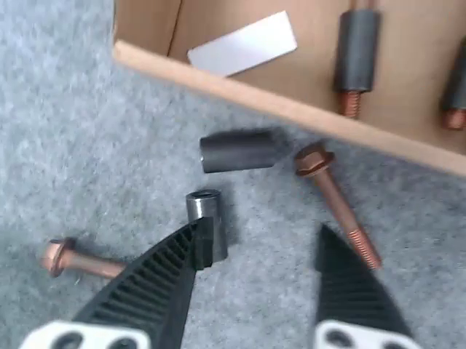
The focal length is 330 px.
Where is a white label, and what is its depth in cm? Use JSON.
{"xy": [245, 45], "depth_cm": 15.7}
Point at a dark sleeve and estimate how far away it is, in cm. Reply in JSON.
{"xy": [206, 206], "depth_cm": 15.8}
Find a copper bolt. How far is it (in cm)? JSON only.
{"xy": [338, 203], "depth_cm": 16.4}
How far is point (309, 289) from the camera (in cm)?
18.3
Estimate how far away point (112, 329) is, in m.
0.075
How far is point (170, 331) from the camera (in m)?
0.085
